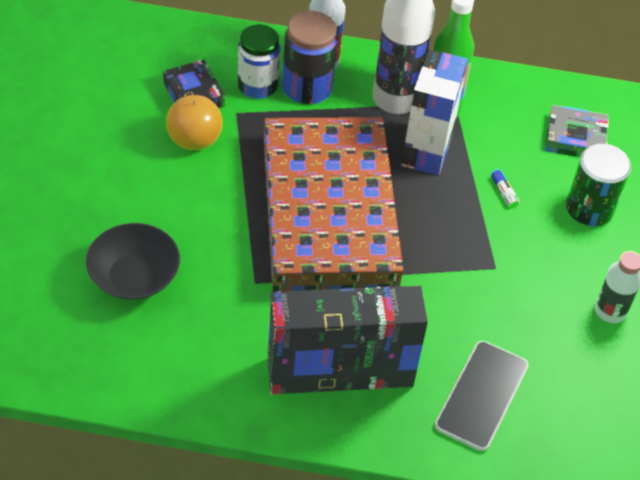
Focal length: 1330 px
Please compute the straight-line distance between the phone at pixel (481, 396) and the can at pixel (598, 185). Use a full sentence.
The estimated distance from the can at pixel (598, 185) to the phone at pixel (481, 396) is 0.36 m.
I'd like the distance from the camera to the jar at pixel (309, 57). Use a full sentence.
Looking through the camera, the jar at pixel (309, 57) is about 2.02 m away.
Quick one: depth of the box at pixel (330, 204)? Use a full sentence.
The camera depth at the box at pixel (330, 204) is 1.92 m.
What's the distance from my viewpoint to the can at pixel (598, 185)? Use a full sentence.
The distance between the lens and the can at pixel (598, 185) is 1.91 m.
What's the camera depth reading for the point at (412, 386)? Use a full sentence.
The distance between the camera and the point at (412, 386) comes out to 1.80 m.
